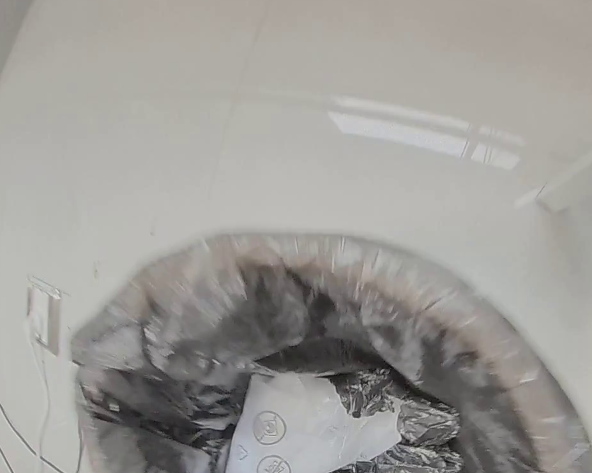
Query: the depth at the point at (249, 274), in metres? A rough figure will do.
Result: Roughly 0.11m
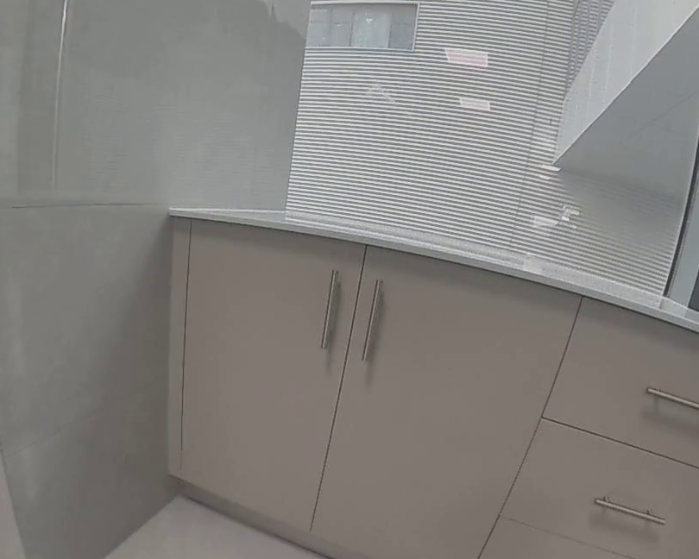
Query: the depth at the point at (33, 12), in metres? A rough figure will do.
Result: Roughly 0.51m
